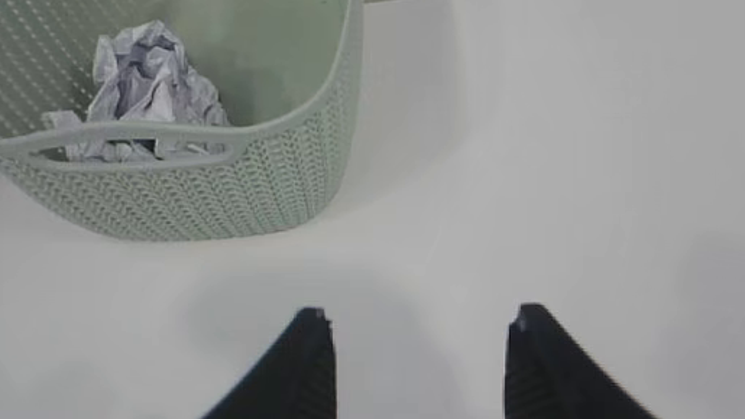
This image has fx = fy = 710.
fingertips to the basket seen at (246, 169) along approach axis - 14 centimetres
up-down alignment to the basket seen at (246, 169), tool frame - Down 3 centimetres
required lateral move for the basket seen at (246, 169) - Left
